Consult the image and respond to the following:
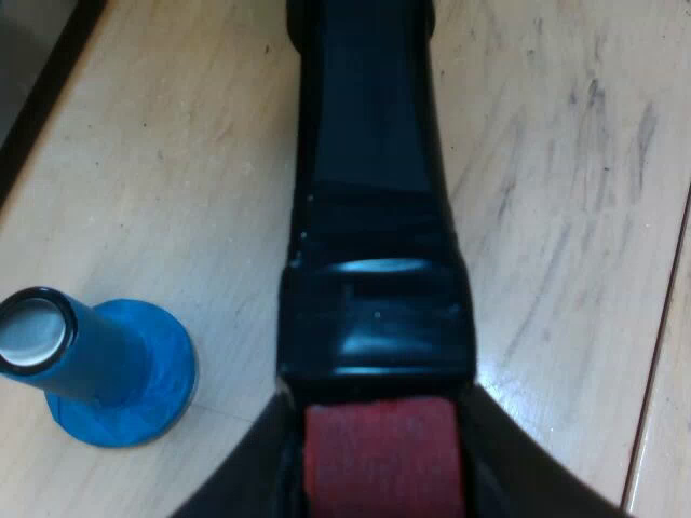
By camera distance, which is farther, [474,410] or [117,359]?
[117,359]

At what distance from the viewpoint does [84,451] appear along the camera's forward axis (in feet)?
0.743

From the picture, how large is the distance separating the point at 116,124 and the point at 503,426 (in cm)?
22.6

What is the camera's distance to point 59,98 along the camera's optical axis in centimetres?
27.2

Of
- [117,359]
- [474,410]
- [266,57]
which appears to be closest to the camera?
[474,410]

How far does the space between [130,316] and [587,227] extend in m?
0.167

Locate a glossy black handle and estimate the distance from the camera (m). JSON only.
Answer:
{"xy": [373, 217], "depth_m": 0.092}

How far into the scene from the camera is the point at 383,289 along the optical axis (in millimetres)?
87

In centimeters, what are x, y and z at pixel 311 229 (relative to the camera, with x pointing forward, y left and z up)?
(9.0, 0.6, 0.6)

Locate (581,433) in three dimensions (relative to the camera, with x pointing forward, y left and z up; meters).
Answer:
(0.221, -0.076, -0.053)

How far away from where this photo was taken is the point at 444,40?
273 mm

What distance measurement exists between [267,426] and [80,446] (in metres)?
0.159

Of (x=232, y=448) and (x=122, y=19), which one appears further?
(x=122, y=19)

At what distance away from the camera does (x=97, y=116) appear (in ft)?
0.881

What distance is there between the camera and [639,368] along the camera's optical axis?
22.6 centimetres

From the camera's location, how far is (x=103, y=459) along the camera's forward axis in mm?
225

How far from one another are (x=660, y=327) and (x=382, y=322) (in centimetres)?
17.9

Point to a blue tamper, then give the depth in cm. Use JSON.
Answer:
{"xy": [104, 368], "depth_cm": 18.6}

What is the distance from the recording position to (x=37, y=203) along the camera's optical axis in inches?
10.13
